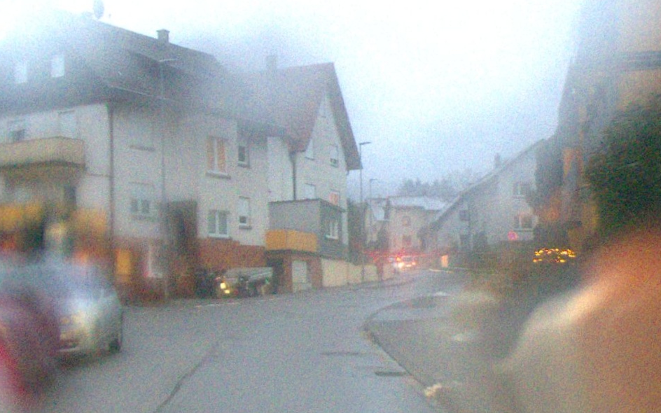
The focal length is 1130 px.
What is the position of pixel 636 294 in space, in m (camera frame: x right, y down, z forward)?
(3.68, 1.01, 13.44)

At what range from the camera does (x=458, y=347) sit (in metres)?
19.6

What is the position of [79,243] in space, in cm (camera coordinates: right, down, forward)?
(-902, 127, 4113)

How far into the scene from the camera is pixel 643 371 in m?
12.5

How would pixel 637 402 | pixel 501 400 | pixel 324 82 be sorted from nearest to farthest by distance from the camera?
pixel 637 402, pixel 501 400, pixel 324 82

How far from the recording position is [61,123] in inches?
1906

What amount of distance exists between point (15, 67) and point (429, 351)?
35191 mm

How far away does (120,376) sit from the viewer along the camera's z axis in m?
15.4

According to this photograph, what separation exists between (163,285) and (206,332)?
549 inches

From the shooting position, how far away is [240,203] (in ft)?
169

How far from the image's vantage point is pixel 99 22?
169 feet

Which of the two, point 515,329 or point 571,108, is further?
point 571,108

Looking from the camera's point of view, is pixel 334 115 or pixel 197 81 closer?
pixel 197 81

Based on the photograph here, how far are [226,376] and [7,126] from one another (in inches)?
1470

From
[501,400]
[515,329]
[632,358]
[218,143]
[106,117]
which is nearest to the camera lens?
[501,400]

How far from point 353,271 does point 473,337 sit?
43.6 metres

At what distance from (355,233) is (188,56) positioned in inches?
885

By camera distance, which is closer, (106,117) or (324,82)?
(106,117)

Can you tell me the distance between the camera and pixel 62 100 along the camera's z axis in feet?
159

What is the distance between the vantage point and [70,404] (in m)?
12.5

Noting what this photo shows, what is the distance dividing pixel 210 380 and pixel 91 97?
34.1m

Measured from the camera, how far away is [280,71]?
7255 centimetres

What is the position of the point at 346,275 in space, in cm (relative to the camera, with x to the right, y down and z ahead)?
(91, 365, 6266)
